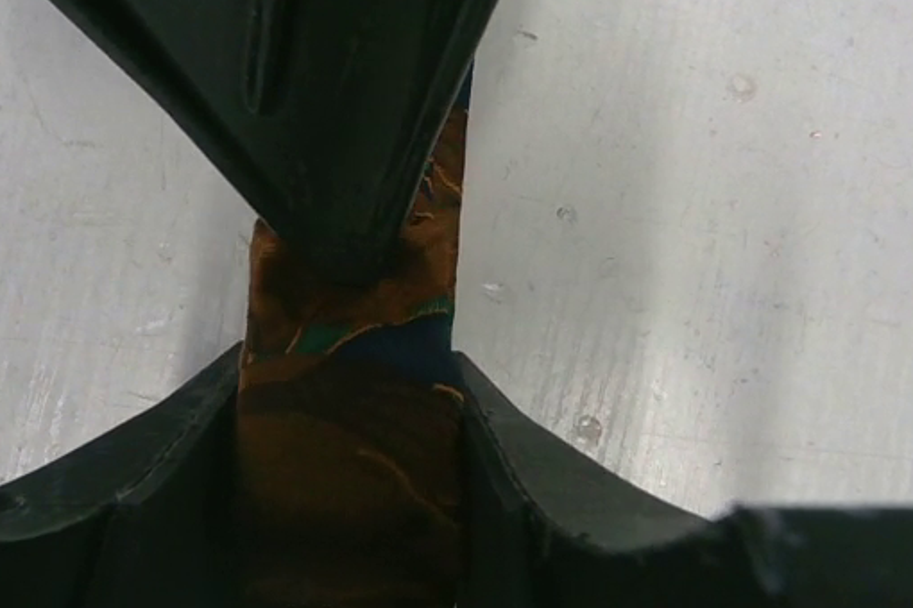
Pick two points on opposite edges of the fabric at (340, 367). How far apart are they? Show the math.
Physical size ≈ 3.3 cm
Edges: (243, 367), (458, 369)
Size in the image = √((458 − 243)² + (369 − 367)²) = 215 px
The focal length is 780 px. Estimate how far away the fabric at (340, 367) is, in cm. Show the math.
Depth = focal length × physical size ÷ size in the image = 780 × 3.3 ÷ 215 = 12.0 cm
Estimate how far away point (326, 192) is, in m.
0.10
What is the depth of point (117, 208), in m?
0.15
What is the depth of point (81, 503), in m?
0.07
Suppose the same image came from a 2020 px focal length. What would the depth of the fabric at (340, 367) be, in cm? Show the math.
Depth = focal length × physical size ÷ size in the image = 2020 × 3.3 ÷ 215 = 31.0 cm
